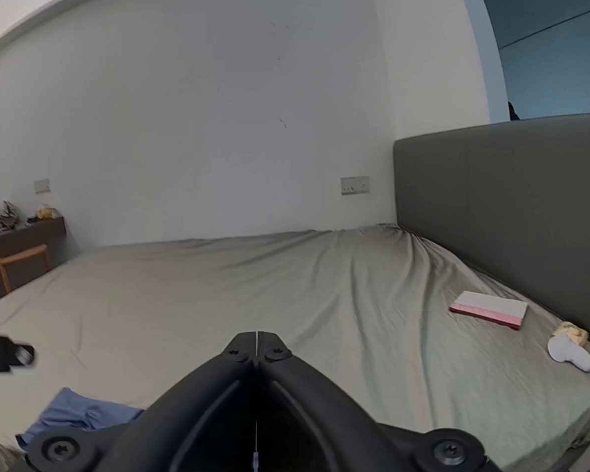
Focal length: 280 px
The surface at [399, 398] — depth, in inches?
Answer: About 17.7 in.
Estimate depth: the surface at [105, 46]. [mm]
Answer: Maybe 1289 mm.
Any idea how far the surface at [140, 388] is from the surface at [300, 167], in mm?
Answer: It comes to 1381 mm.
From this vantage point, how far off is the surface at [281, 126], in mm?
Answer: About 1537 mm from the camera.
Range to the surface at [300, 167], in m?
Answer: I'd estimate 1.601 m.
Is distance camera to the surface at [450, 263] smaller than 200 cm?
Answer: Yes.
